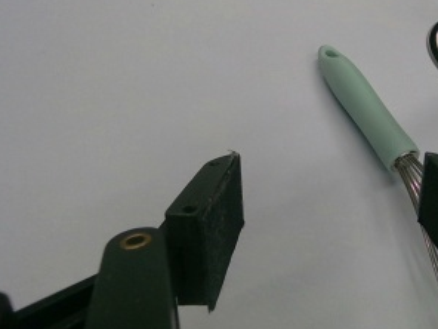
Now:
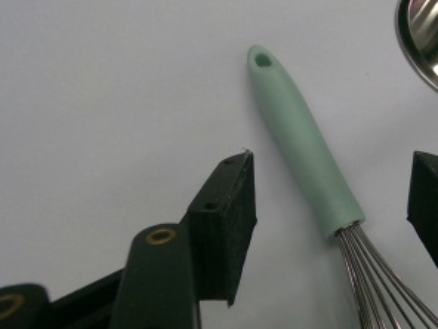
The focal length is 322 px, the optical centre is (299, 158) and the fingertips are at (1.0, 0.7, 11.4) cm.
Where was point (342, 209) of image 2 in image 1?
[400, 143]
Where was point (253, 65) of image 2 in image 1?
[324, 57]
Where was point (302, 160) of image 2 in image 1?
[366, 114]
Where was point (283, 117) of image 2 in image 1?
[350, 87]
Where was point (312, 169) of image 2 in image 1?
[375, 119]
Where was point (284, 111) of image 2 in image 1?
[351, 83]
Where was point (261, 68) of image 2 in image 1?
[330, 58]
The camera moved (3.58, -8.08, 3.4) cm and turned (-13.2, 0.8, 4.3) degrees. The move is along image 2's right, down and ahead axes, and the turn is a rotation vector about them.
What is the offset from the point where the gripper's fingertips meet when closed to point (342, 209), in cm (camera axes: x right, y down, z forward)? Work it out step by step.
Match in image 1: (400, 143)
Lens distortion: small
Corrected for the turn = (400, 143) rotated by (13.2, -0.8, -4.3) degrees = (395, 59)
Parallax in y = 59 − 209 = -150 px
Pixels from centre = 59 − 158 = -99 px
Depth = (focal length × move down − pixels from centre × move ahead) / parallax = (322 × (-8.08) − (-99) × 3.4) / (-150) = (-2601.76 − (-336.6)) / (-150) = -2265.16 / (-150) = 15.1 cm
Right of the camera = (x − centre x) × depth / focal length = (342 − 299) × 15.1 / 322 = 2.0 cm
Down from the camera = (y − centre y) × depth / focal length = (209 − 158) × 15.1 / 322 = 2.4 cm
From the fingertips = (right, down, depth) − fingertips = (2.0, 2.4, 15.1) − (1.0, 0.7, 11.4) = (1.0, 1.7, 3.7) cm
Between the fingers? no
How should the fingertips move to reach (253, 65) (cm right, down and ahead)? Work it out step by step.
Match in image 1: (324, 57)
Lens distortion: small
Corrected for the turn = (324, 57) rotated by (13.2, -0.8, -4.3) degrees = (310, -34)
Parallax in y = -34 − 65 = -99 px
Pixels from centre = -34 − 158 = -192 px
Depth = (focal length × move down − pixels from centre × move ahead) / parallax = (322 × (-8.08) − (-192) × 3.4) / (-99) = (-2601.76 − (-652.8)) / (-99) = -1948.96 / (-99) = 19.7 cm
Right of the camera = (x − centre x) × depth / focal length = (253 − 299) × 19.7 / 322 = -2.8 cm
Down from the camera = (y − centre y) × depth / focal length = (65 − 158) × 19.7 / 322 = -5.7 cm
From the fingertips = (right, down, depth) − fingertips = (-2.8, -5.7, 19.7) − (1.0, 0.7, 11.4) = (-3.8, -6.4, 8.3) cm
Between the fingers? no
